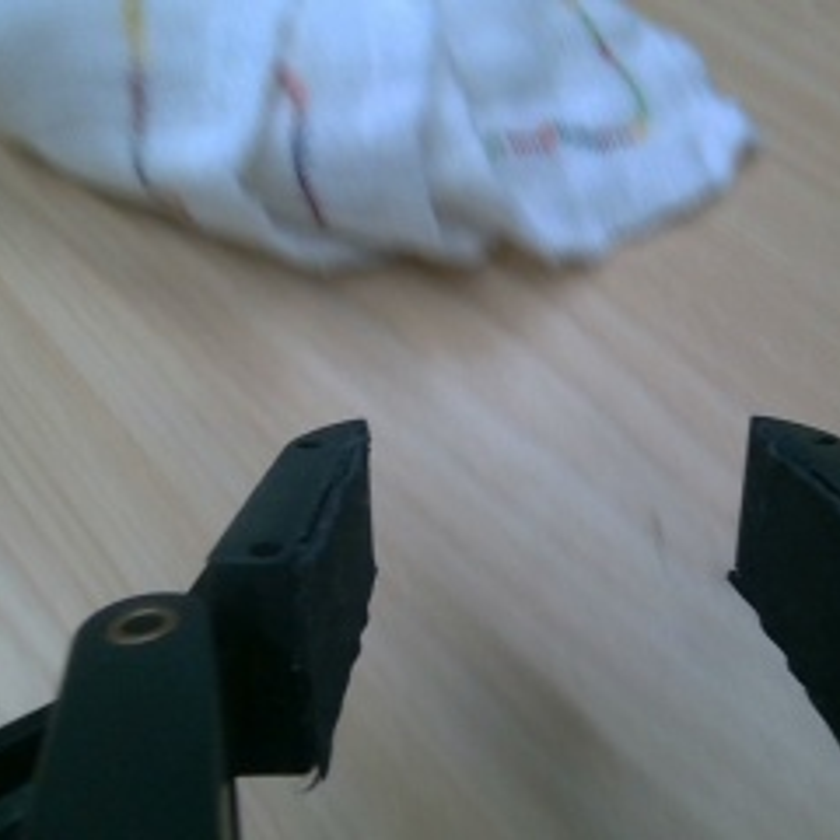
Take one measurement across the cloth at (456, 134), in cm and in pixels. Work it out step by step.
Actual size ≈ 19.4 cm
Edges: (5, 134), (750, 134)
Apparent size = 750 − 5 = 745 px
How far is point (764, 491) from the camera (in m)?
0.092
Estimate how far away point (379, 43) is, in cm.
16.9
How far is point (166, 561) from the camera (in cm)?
14.5
